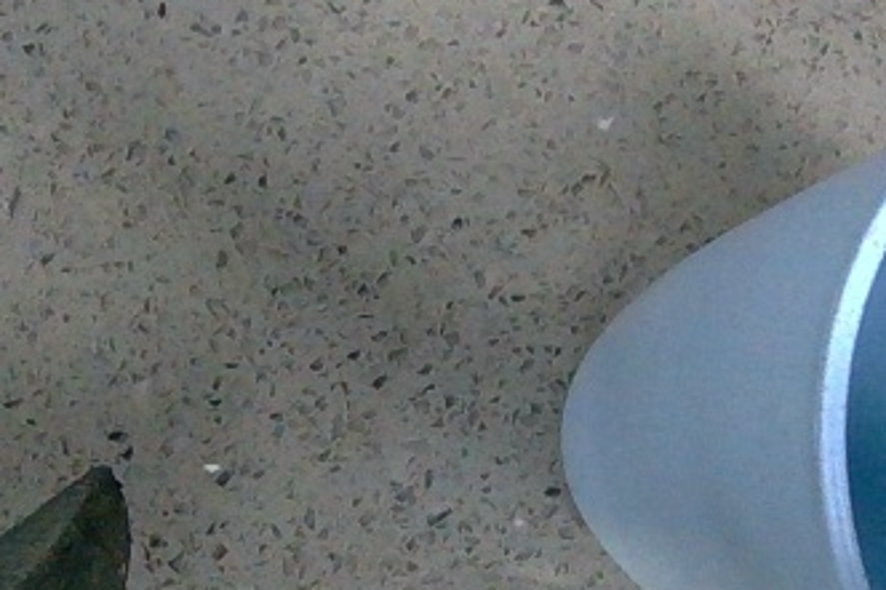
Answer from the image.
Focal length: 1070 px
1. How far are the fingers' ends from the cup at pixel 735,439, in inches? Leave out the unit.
0.9
